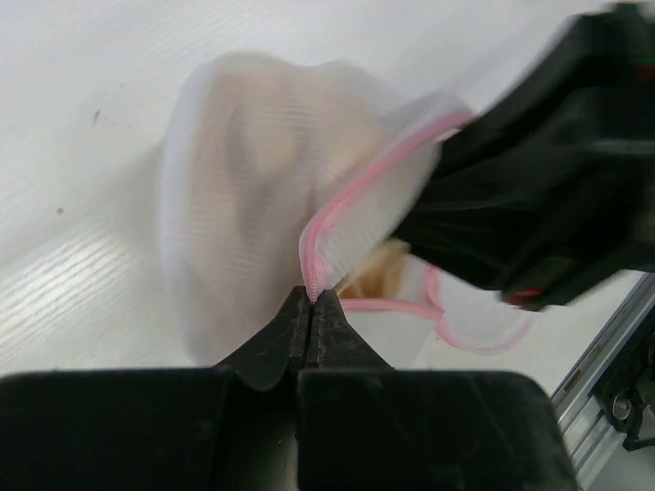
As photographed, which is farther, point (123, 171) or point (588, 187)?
point (123, 171)

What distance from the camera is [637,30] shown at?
11.9cm

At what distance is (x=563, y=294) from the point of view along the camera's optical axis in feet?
0.506

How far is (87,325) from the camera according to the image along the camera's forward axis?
23.0 cm

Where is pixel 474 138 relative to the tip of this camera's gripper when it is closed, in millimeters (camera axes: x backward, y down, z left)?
(-4, -60, -61)

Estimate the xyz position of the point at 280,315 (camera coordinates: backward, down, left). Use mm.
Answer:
(-111, 18, 14)

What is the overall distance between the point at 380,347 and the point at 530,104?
21.9 centimetres

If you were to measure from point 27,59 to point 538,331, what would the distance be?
442 mm

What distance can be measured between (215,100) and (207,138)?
1.02 inches

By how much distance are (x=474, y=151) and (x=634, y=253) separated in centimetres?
6.2

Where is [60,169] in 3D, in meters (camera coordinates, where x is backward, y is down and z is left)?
(-0.222, -0.046, 0.151)

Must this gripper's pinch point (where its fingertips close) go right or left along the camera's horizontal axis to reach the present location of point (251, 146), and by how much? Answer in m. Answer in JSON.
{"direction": "left", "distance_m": 0.043}

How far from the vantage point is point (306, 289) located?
5.36 inches

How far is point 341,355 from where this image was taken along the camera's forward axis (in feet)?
0.272

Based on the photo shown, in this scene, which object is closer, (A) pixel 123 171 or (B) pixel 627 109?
(B) pixel 627 109

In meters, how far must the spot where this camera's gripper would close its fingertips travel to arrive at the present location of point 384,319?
0.173

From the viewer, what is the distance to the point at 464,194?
0.148 m

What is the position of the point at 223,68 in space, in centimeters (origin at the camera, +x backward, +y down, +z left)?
(-25.5, -11.8, 6.9)

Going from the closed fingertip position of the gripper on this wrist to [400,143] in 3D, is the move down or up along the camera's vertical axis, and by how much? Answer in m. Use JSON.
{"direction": "up", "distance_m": 0.058}

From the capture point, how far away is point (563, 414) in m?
0.400

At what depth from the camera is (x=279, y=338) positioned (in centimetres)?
9.4

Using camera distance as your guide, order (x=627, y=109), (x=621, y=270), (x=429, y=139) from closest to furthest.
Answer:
(x=627, y=109) → (x=621, y=270) → (x=429, y=139)

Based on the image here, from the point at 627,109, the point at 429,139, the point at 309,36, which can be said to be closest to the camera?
the point at 627,109

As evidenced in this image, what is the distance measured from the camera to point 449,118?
0.161 meters

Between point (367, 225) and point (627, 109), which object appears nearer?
point (627, 109)

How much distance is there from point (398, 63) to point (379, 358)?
28.8 cm

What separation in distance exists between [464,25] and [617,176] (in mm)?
286
